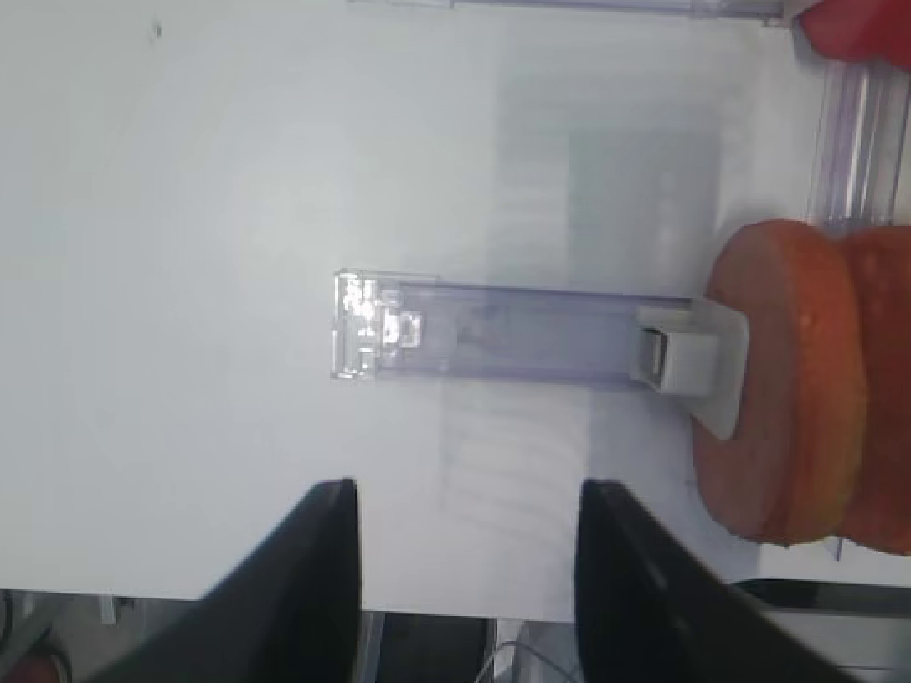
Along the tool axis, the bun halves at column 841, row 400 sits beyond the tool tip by 7.2 cm.
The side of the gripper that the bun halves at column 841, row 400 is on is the right.
